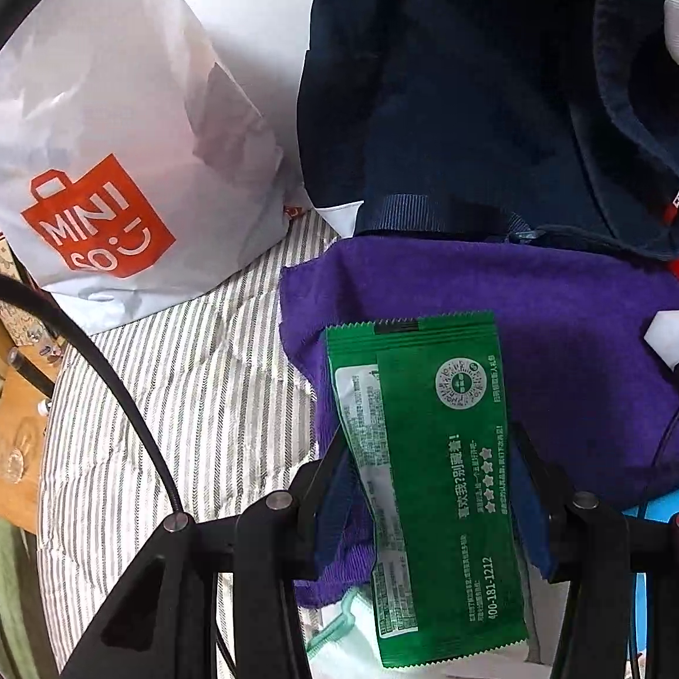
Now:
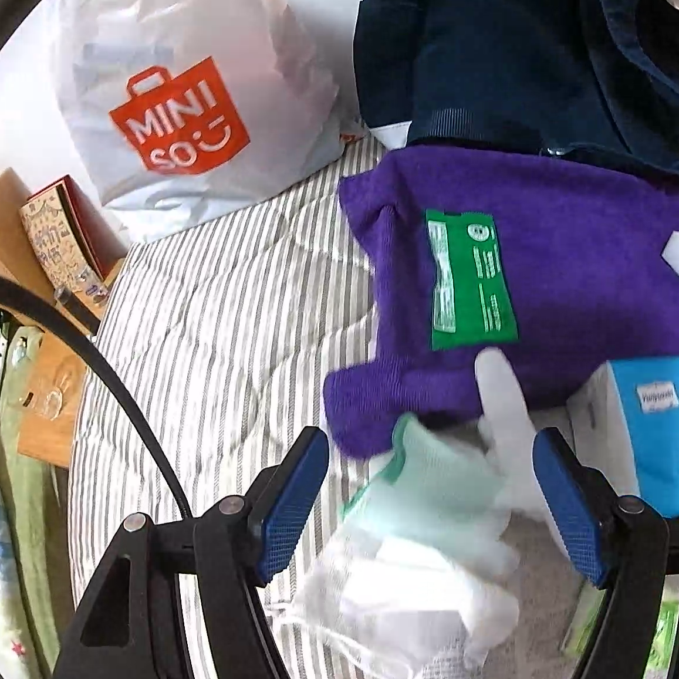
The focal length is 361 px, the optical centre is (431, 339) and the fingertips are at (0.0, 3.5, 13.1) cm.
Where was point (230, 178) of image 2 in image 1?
[158, 279]
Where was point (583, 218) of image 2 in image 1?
[547, 306]
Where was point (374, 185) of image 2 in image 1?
[315, 294]
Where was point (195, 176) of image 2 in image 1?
[121, 279]
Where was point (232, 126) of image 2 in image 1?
[151, 228]
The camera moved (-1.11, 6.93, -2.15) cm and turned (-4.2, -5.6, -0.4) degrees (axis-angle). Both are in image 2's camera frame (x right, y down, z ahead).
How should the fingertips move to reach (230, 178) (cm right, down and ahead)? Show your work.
In image 1: (158, 279)
Lens distortion: too large to triangulate
Depth ≈ 23.4 cm
Right of the camera ≈ -16.0 cm
Down from the camera ≈ -12.9 cm
Offset = (right, down, depth) - fingertips = (-16.0, -12.9, 23.4) - (0.0, 3.5, 13.1) = (-16.0, -16.4, 10.3) cm
Between the fingers? no
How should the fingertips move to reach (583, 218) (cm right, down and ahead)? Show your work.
In image 1: (547, 306)
Lens distortion: too large to triangulate
Depth ≈ 29.7 cm
Right of the camera ≈ 14.0 cm
Down from the camera ≈ -11.2 cm
Offset = (right, down, depth) - fingertips = (14.0, -11.2, 29.7) - (0.0, 3.5, 13.1) = (14.0, -14.7, 16.6) cm
Between the fingers? no
